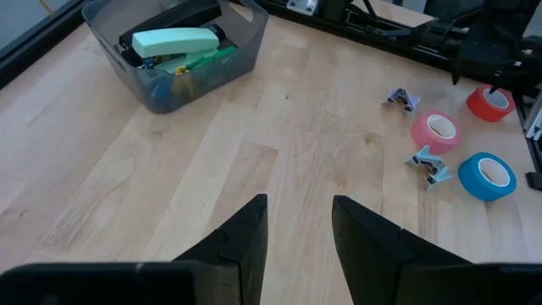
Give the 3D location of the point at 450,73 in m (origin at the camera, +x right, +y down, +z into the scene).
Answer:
(0.325, -0.151, 0.499)

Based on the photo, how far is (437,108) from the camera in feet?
1.45

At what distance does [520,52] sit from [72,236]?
1.903 feet

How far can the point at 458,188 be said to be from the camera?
1.193 feet

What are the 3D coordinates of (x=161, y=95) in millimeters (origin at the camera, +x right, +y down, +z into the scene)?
(-134, -72, 328)

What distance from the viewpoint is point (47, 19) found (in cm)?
38.5

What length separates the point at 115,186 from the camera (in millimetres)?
293

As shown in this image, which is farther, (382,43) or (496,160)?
(382,43)

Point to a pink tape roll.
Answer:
(434, 130)

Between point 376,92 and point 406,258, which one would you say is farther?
point 376,92

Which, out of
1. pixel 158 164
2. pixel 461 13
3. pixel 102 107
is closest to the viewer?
pixel 158 164

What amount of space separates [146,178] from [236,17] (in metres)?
0.27

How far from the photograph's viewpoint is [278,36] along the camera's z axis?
1.553 ft

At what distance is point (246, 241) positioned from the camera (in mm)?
69

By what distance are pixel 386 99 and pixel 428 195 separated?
0.16 meters

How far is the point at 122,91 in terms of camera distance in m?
0.36

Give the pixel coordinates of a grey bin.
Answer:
(241, 46)

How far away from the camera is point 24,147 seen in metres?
0.30

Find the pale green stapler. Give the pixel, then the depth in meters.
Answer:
(174, 41), 0.347 meters

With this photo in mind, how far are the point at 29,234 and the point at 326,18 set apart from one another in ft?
1.70
